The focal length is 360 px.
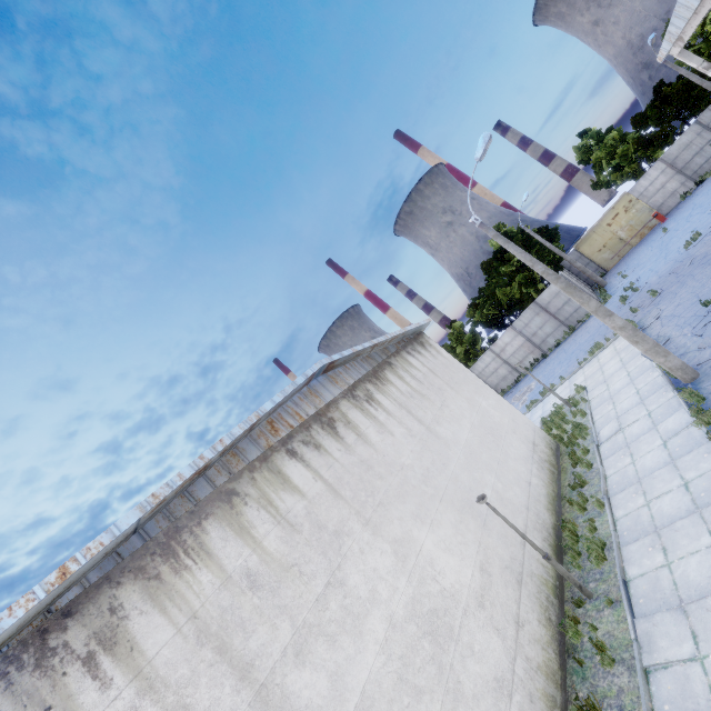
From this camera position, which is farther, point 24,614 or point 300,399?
point 300,399

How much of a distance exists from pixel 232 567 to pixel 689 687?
7.71 m

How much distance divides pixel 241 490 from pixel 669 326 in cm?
1842

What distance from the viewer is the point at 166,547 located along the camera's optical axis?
5719 mm

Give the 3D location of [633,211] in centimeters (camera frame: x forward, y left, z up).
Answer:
(3155, -2470, 1277)

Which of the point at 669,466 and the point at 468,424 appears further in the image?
the point at 468,424

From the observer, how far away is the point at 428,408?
1261 centimetres

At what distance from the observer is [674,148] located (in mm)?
29078

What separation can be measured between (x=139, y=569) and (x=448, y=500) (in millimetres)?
7310

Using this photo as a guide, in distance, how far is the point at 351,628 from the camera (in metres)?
6.23

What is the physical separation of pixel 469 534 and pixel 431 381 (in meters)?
6.11

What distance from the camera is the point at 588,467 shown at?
1255 cm

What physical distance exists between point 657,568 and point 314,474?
25.4ft

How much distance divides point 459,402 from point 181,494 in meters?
10.5

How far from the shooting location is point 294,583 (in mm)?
6285

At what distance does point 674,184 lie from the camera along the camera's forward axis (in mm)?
29812

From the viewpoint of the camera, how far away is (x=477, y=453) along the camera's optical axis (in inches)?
476

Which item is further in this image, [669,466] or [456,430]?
[456,430]

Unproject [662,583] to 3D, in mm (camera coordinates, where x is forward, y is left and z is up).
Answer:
(7387, -6383, -4744)

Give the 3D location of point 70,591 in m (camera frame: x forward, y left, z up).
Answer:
(4.81, 3.86, -3.20)

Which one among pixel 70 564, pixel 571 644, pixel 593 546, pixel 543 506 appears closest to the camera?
pixel 70 564

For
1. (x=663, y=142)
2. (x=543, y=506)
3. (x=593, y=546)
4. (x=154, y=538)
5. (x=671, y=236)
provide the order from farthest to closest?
(x=663, y=142) → (x=671, y=236) → (x=543, y=506) → (x=593, y=546) → (x=154, y=538)

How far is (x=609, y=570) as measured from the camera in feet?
28.7
